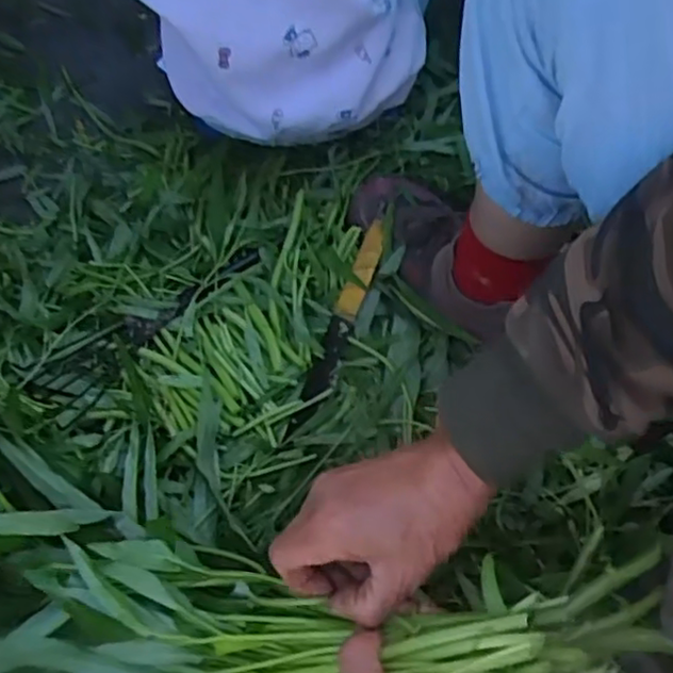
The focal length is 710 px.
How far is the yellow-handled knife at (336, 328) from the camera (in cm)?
65.4
